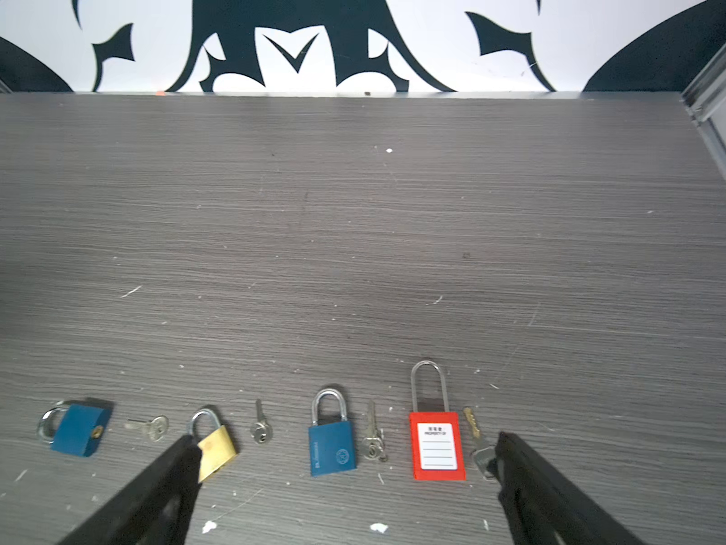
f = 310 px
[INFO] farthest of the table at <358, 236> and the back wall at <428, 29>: The back wall
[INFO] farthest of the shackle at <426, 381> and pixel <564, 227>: Pixel <564, 227>
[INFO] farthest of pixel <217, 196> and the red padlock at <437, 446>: Pixel <217, 196>
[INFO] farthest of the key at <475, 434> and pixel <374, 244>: Pixel <374, 244>
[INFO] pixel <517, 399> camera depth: 28 cm
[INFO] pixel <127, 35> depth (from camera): 48 cm
